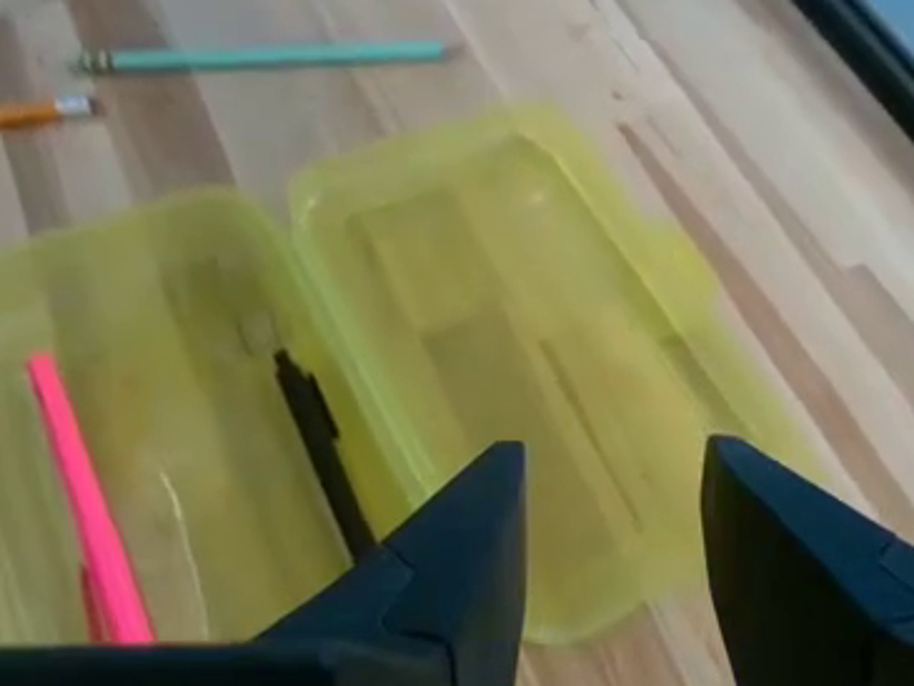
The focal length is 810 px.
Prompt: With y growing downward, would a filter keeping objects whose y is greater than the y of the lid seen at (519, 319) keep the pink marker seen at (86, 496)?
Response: yes

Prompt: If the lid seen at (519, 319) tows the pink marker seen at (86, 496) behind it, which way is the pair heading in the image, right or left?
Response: right

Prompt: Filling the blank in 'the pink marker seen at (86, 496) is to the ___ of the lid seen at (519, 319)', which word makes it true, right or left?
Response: left

